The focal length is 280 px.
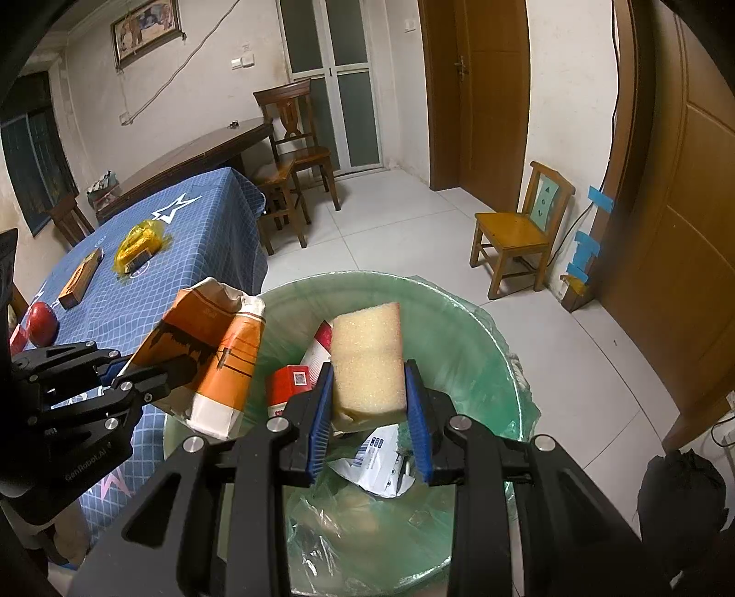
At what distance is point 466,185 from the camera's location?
71.68 inches

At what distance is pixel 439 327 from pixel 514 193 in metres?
1.51

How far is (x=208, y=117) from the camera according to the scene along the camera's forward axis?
1.50 meters

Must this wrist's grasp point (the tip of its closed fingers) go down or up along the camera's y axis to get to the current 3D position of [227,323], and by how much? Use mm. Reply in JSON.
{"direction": "up", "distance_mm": 25}

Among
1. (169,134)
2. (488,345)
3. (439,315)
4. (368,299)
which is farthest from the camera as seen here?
(169,134)

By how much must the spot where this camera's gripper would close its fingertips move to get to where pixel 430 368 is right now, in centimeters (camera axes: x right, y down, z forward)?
(5.1, 2.0, 11.1)

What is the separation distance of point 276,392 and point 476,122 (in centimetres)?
182.3

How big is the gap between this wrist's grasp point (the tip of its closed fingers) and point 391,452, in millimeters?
105

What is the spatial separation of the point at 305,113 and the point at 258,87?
43.6 cm

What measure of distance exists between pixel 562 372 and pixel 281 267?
138.5 cm

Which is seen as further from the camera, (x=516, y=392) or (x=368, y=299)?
(x=368, y=299)

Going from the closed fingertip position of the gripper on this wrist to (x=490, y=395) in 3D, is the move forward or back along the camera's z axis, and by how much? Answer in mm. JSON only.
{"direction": "forward", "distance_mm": 41}

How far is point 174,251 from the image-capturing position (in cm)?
31.0

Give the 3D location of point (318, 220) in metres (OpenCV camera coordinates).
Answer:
(-0.343, -0.533, 1.748)

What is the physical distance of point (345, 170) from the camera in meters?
2.27

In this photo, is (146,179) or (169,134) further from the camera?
(169,134)

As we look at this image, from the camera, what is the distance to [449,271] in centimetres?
126.7

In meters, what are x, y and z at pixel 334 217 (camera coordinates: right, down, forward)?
(-0.235, -0.549, 1.749)

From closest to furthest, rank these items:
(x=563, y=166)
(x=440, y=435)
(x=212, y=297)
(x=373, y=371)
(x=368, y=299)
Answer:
(x=440, y=435)
(x=373, y=371)
(x=212, y=297)
(x=368, y=299)
(x=563, y=166)

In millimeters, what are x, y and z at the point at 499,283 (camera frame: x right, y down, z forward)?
(513, -79, 1051)

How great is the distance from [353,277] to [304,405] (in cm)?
15.3

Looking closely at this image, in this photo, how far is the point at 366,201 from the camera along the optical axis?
1875 millimetres

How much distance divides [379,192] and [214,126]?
139.8 centimetres

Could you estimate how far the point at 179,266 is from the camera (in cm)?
27.8

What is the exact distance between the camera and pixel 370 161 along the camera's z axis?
89.72 inches

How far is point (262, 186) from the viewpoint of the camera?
4.449 feet

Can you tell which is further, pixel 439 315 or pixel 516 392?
pixel 439 315
